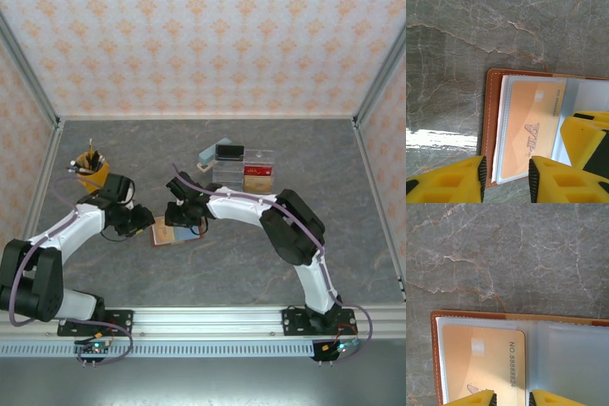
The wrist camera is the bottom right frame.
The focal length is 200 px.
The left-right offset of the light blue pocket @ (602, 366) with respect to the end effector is 37 mm to the right.
